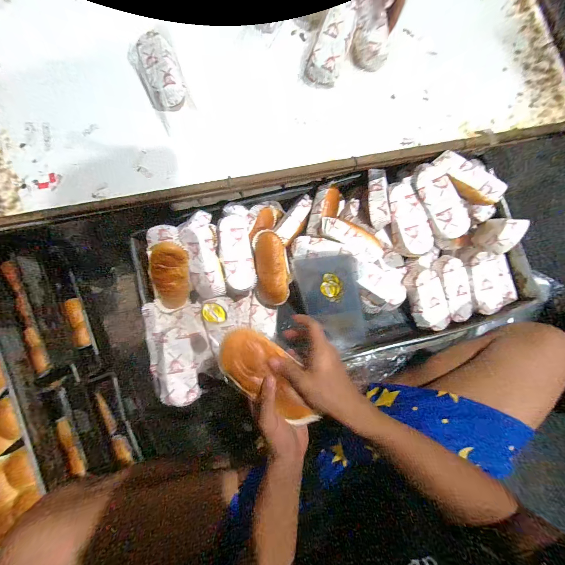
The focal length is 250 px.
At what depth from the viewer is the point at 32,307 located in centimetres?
55.2

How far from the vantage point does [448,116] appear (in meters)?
0.498

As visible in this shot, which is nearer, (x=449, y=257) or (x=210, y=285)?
(x=210, y=285)

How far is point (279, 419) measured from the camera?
0.296 metres

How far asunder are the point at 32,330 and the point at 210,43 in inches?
27.86

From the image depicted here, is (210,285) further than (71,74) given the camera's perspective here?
No

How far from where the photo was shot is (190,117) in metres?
0.494

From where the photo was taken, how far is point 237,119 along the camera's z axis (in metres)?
0.496

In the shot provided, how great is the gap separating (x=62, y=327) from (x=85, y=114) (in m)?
0.485

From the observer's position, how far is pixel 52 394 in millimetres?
507

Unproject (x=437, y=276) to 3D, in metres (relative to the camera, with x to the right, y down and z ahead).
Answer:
(0.316, -0.012, 0.514)

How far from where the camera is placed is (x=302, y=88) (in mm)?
502

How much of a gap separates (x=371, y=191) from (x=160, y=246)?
0.416 meters

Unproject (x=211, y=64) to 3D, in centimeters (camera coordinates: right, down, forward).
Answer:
(-14.2, -43.8, 50.4)

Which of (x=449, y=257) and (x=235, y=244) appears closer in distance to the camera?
(x=235, y=244)

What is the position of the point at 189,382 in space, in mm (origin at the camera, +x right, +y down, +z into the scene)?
(-173, 186, 467)

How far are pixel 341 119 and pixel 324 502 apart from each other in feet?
2.182

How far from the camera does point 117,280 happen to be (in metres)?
0.715

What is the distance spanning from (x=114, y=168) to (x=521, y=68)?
84.1 cm

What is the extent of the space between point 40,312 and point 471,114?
992 mm

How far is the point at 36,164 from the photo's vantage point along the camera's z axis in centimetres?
48.8
